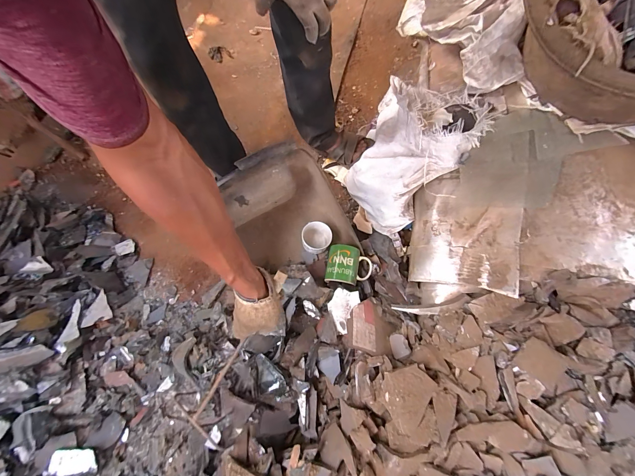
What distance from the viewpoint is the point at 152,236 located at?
824 mm

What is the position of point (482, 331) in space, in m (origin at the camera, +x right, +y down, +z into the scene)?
(0.345, 0.195, 0.593)

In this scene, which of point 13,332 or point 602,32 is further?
point 13,332

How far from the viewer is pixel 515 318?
588 millimetres

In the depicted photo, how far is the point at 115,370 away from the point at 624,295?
3.759ft

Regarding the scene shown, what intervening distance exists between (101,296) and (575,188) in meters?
1.18

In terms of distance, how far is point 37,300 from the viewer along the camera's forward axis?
68.3 centimetres

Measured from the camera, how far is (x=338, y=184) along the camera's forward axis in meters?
0.89

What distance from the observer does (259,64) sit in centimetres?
107.2

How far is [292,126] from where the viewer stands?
3.217 feet

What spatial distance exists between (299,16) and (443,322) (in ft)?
2.16

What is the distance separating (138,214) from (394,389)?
32.71 inches

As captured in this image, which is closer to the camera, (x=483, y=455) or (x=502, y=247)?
(x=483, y=455)

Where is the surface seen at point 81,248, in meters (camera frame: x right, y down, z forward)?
(-0.645, 0.029, 0.773)

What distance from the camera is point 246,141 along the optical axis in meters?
0.96

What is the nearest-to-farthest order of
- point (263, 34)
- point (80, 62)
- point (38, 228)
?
point (80, 62)
point (38, 228)
point (263, 34)

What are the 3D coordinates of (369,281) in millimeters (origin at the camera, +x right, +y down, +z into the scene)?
(136, 114, 738)

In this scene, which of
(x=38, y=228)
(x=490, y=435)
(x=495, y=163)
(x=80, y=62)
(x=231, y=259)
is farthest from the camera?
(x=38, y=228)

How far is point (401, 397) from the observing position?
50.4 centimetres

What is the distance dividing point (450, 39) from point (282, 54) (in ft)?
1.57

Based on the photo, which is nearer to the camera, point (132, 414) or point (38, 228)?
point (132, 414)

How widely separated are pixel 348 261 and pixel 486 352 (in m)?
0.35

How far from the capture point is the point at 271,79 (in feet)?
3.44
